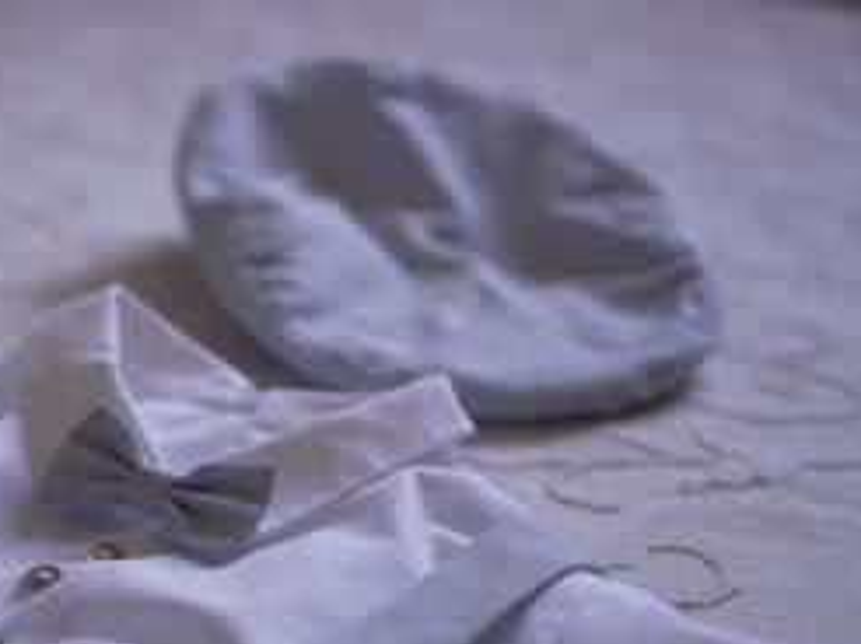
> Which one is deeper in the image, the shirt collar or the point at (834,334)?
The point at (834,334)
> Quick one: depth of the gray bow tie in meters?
Roughly 0.517 m
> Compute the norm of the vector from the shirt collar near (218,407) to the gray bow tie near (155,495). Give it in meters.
Roughly 0.065 m
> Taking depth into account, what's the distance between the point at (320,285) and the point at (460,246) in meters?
Roughly 0.076 m
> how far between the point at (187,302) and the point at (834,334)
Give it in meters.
Roughly 0.234 m
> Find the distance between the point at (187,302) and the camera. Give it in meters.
Roughly 0.714 m
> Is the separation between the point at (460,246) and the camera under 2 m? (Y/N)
Y
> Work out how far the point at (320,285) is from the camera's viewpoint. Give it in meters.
Roughly 0.671 m
